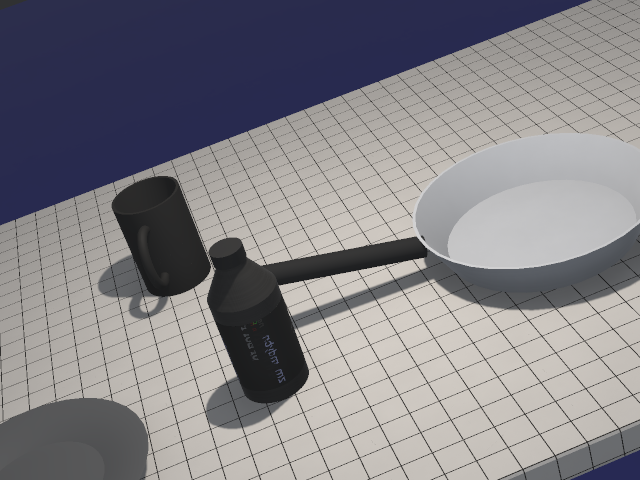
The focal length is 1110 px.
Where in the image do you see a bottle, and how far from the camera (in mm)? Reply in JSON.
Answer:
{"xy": [254, 325], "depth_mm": 953}

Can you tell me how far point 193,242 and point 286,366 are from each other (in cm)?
25.2

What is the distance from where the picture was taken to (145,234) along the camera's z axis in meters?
1.134

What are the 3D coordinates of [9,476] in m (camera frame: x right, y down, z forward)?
(-0.281, 0.214, 1.006)

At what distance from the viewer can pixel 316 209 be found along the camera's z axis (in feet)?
4.151

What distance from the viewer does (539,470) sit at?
85.1 centimetres

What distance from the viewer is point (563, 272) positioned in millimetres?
996

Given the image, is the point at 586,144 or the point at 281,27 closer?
the point at 586,144

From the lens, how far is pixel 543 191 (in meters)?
1.159

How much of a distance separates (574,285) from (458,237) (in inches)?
5.95

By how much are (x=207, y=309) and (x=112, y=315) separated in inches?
4.50

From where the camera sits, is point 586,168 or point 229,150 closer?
point 586,168

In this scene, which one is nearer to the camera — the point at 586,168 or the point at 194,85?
the point at 586,168

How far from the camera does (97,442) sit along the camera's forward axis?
1.009 m

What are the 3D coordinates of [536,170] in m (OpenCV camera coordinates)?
(0.229, -0.074, 1.177)

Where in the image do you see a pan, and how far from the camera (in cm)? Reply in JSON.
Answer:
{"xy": [514, 217], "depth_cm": 113.3}

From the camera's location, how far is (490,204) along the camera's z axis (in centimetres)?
116.6

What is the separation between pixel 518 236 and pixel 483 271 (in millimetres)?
109

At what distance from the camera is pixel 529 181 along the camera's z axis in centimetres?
117.9
